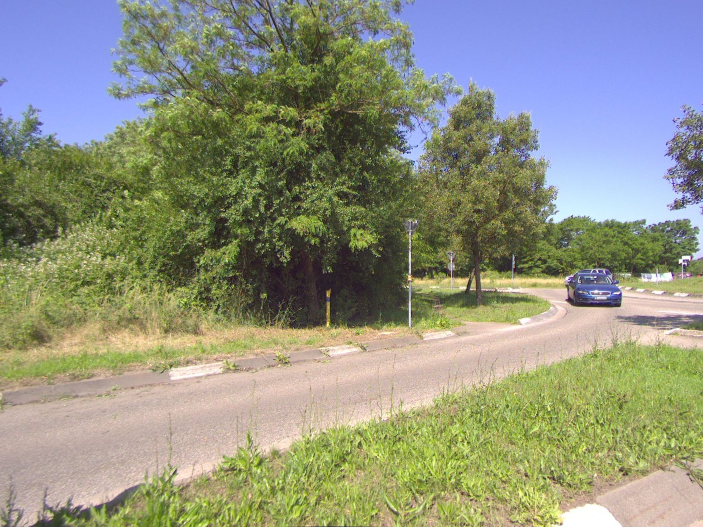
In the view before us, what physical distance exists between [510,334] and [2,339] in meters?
10.6

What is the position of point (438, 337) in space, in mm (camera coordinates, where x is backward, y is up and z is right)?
(-10432, -1701, 2065)

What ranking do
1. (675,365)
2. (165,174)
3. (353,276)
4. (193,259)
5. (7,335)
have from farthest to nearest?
(353,276) → (165,174) → (193,259) → (7,335) → (675,365)

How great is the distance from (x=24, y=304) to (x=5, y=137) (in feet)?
35.4

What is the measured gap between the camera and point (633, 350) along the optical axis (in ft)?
21.4

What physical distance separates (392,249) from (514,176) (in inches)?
253

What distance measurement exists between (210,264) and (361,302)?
21.7ft

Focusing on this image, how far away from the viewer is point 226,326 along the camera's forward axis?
10594 millimetres

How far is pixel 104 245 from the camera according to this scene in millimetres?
13225

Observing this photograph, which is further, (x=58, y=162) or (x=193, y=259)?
(x=58, y=162)

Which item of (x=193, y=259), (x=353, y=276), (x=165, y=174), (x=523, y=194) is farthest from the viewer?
(x=523, y=194)

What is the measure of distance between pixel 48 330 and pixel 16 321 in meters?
0.63

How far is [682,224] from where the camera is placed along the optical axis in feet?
265

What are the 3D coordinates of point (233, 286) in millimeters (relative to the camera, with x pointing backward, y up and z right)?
(-11080, -565, -3064)

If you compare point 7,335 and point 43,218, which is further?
point 43,218

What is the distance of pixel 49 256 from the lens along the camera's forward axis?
12.8 meters

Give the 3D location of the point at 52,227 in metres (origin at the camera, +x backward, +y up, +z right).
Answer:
(-15.91, 1.32, -11.29)

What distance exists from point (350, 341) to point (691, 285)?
74.6 ft

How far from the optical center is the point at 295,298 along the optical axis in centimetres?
1309

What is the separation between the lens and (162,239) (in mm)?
11240

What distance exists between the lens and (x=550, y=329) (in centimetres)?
1137

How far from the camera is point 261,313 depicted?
1252cm

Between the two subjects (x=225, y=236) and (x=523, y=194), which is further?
(x=523, y=194)
